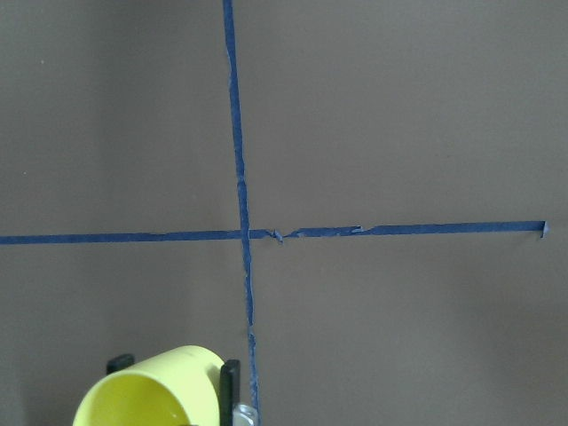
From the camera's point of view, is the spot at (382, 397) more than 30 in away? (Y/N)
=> N.
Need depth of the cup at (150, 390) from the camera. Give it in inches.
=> 10.4 in.
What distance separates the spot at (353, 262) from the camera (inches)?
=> 17.2 in.
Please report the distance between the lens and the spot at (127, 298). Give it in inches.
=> 18.7 in.
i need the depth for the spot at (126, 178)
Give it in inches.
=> 18.0 in.
